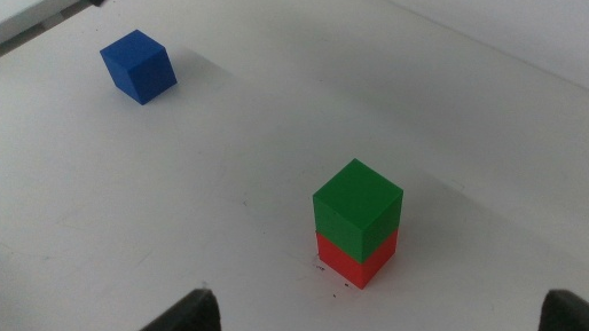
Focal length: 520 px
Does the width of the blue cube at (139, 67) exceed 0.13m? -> No.
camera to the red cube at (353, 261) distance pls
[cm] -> 42.6
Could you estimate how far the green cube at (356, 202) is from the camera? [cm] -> 38.7
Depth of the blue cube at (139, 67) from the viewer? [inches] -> 21.9
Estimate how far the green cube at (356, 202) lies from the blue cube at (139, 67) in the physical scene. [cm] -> 31.7
